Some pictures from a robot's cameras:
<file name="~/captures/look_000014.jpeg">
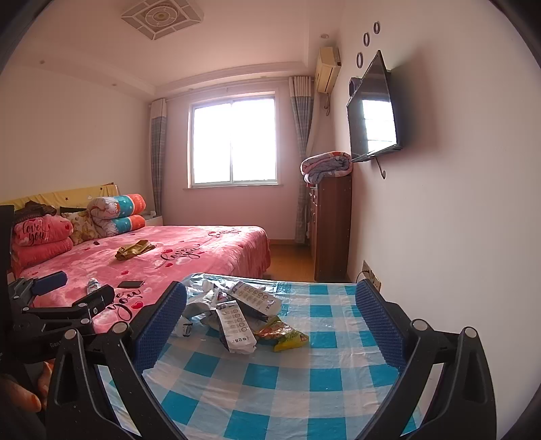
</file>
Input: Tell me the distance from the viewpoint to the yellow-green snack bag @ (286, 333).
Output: ~0.36 metres
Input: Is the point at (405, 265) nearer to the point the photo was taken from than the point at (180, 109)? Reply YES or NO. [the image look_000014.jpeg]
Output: YES
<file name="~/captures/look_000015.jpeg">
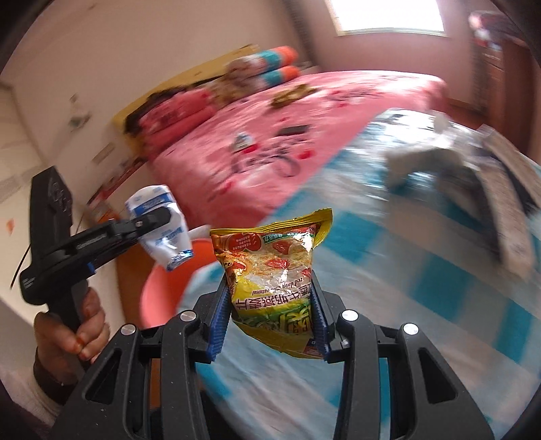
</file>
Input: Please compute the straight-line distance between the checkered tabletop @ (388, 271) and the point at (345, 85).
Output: ~1.27 metres
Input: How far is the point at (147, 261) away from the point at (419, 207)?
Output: ~1.60 metres
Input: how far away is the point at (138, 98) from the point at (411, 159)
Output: ~2.31 metres
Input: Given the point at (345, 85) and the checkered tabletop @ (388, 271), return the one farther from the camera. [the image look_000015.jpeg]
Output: the point at (345, 85)
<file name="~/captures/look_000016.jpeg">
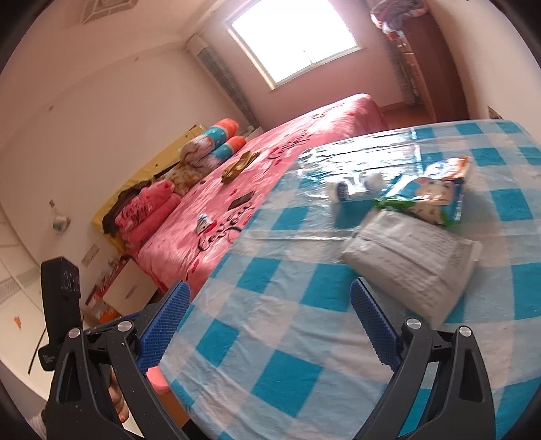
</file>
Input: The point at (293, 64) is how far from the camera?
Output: ~2.24 metres
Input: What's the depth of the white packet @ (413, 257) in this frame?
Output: ~0.15 metres
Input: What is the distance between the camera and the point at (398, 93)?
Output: ~1.79 metres
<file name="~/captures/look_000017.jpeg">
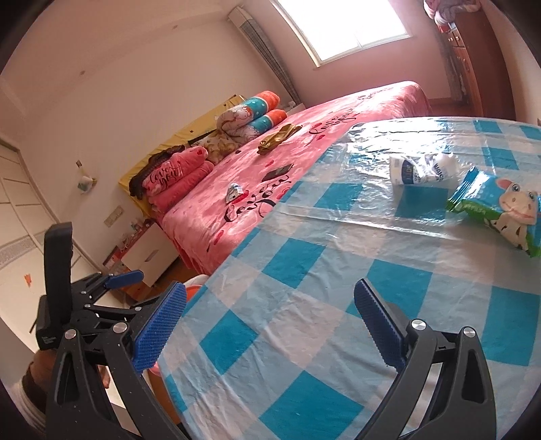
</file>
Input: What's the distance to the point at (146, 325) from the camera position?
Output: ~0.07 metres
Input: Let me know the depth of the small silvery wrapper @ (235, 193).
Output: ~0.86 metres
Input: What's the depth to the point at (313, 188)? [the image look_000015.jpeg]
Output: ~0.27 metres
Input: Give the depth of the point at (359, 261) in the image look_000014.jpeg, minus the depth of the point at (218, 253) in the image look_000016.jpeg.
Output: 0.84 metres
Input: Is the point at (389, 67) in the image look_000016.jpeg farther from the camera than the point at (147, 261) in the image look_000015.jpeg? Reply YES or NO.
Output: YES
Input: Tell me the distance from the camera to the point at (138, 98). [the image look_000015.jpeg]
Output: ~1.48 metres
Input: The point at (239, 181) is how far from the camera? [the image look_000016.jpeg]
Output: ~1.14 metres
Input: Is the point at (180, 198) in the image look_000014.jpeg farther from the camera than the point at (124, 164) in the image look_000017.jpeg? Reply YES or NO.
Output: YES
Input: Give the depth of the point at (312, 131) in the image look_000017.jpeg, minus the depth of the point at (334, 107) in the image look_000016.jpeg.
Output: -0.36 metres
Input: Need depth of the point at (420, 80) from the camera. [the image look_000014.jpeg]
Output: ~0.46 metres
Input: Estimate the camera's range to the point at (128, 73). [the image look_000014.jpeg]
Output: ~1.81 metres
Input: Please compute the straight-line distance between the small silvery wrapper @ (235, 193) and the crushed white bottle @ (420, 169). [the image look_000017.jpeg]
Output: ~0.75 metres
